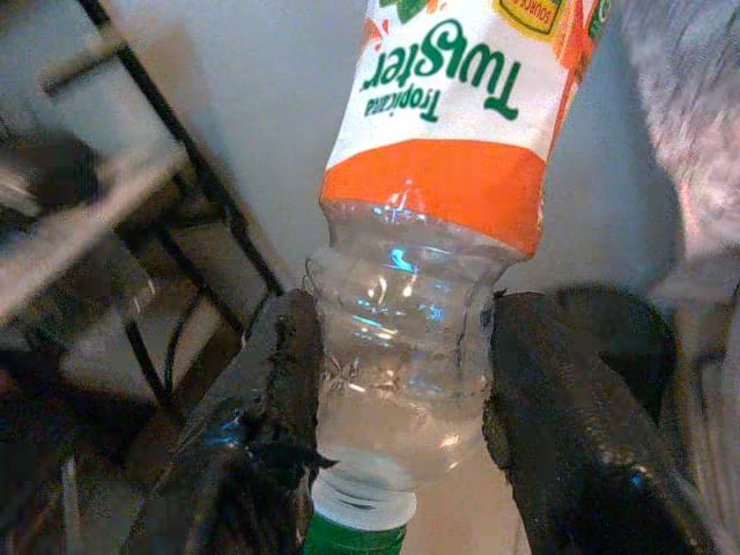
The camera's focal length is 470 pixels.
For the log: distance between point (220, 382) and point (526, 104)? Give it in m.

About 0.065 m.

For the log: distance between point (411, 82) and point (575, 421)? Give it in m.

About 0.057 m.

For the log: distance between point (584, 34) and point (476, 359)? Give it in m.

About 0.059 m.

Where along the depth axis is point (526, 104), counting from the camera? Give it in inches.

Looks like 3.0 in.

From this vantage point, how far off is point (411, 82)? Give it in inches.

I'd estimate 3.0 in.

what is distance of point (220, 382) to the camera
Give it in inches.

About 2.7 in.

